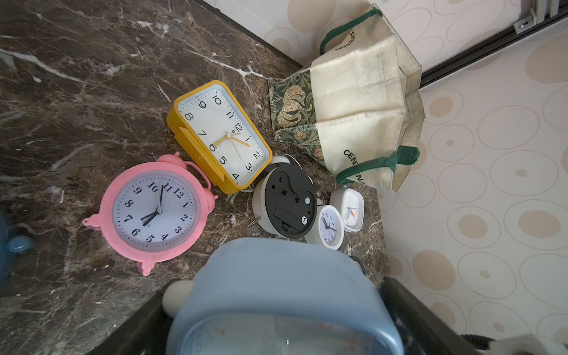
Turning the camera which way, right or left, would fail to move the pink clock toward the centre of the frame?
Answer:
right
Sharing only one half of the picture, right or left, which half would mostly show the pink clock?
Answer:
left
